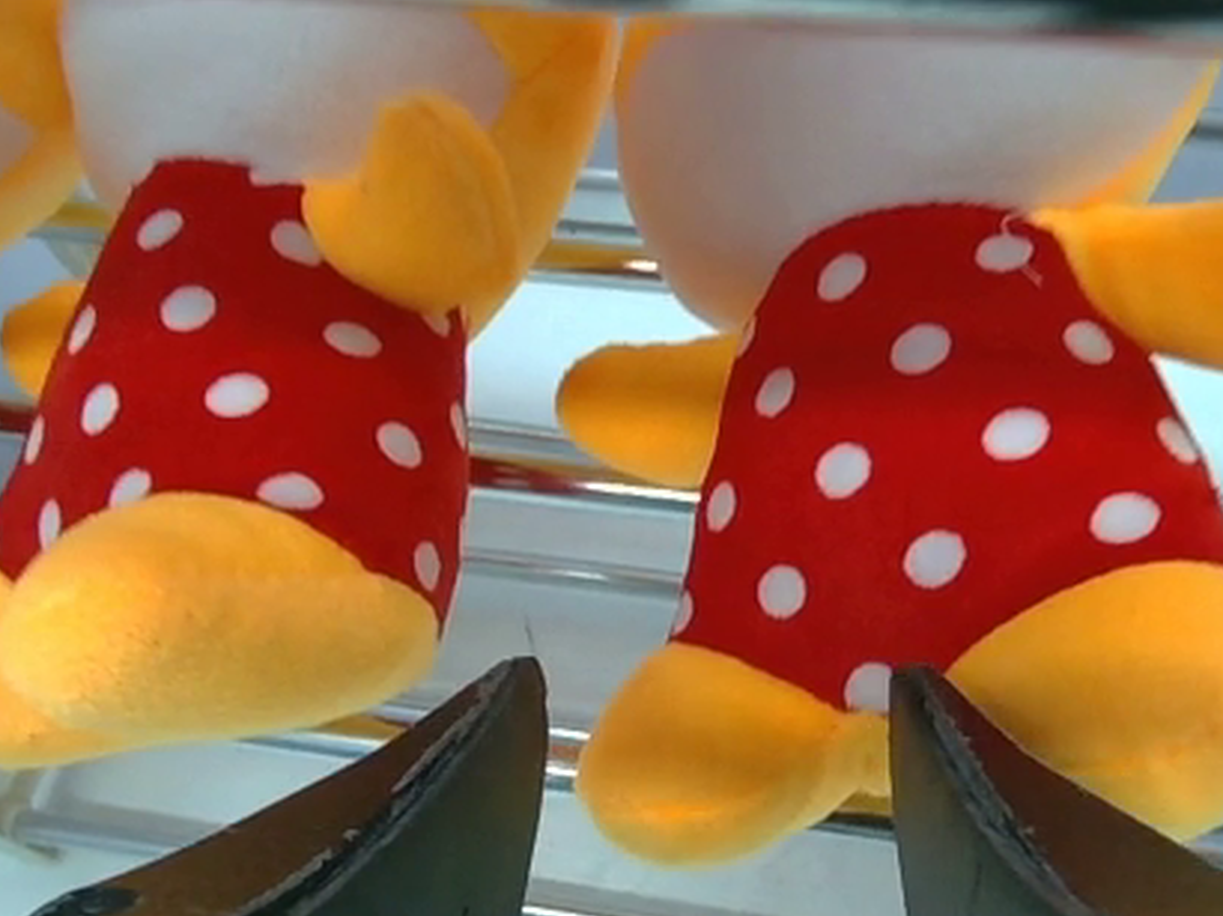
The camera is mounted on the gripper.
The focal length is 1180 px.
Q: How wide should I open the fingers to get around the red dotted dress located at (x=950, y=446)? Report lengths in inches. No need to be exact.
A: 3 in
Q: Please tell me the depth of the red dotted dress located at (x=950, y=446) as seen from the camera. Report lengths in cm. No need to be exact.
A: 16 cm
